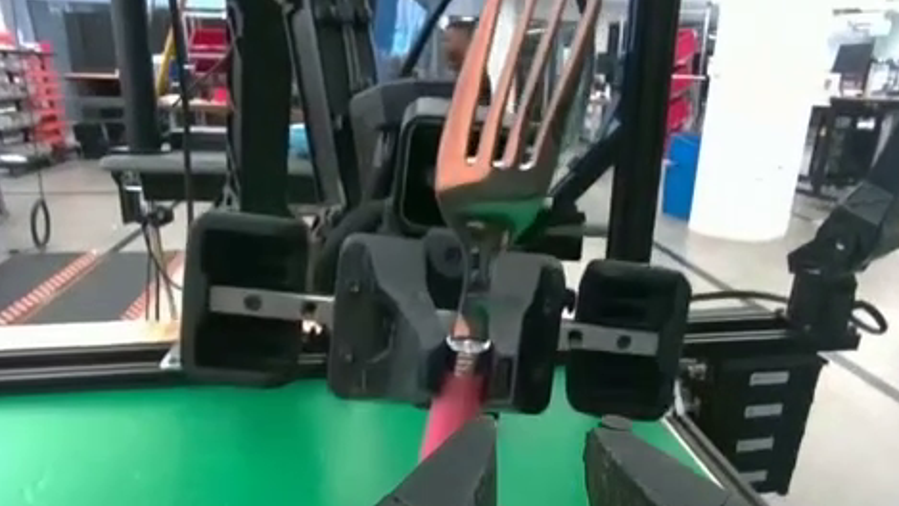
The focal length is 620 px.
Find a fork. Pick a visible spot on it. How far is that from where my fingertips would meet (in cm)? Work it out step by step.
Where the fingertips would meet: at (542, 442), depth ~ 11.0 cm
Fork: at (493, 184), depth ~ 17.5 cm
Ahead = object depth - fingertip depth = 17.5 - 11.0 = 6.5 cm
Right of the fingertips ~ -0.8 cm
Down from the fingertips ~ -6.1 cm
Distance = sqrt(ahead**2 + right**2 + down**2) = sqrt(6.5**2 + (-0.8)**2 + (-6.1)**2) = 8.9 cm
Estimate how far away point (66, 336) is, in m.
0.67
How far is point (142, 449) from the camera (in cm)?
50.1
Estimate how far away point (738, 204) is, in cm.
404.5
